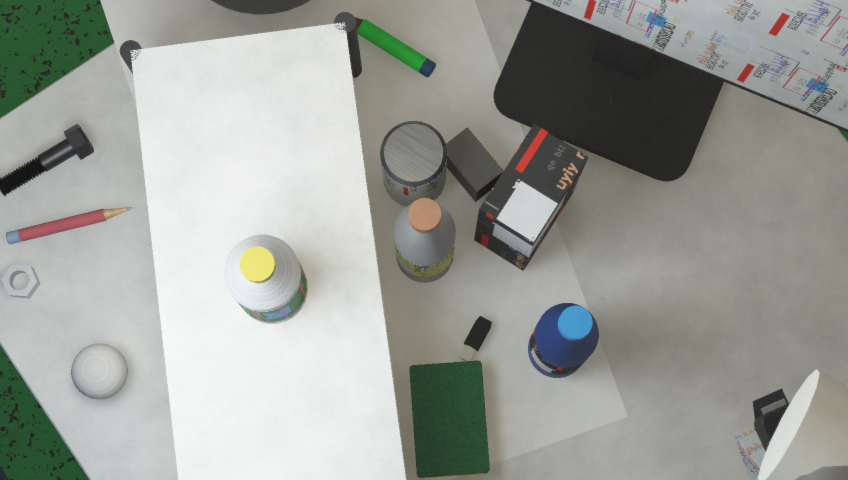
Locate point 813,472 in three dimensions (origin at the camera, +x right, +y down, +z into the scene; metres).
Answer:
(0.293, 0.175, 1.316)

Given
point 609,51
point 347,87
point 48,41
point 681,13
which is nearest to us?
point 681,13

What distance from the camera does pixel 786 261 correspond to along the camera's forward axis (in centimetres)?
182.0

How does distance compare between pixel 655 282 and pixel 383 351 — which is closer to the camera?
pixel 383 351

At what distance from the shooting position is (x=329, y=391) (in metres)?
1.63

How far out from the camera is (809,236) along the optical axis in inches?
71.81

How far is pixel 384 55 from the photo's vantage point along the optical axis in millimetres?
1856

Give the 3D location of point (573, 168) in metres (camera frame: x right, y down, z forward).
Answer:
(0.142, -0.068, 1.654)

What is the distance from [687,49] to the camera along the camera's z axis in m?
1.65

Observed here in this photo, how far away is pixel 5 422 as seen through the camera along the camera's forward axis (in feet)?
8.22

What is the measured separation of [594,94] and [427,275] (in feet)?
0.88

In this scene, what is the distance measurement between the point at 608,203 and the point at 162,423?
20.29 inches

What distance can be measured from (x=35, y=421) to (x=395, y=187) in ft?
3.21

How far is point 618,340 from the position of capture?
1806 mm

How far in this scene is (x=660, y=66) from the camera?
1844 millimetres

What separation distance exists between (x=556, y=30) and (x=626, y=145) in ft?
0.47

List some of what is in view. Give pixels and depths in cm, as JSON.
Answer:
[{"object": "sponge", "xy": [449, 419], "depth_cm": 175.9}, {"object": "ball", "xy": [99, 371], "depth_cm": 174.5}]

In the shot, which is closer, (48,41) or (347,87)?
(347,87)
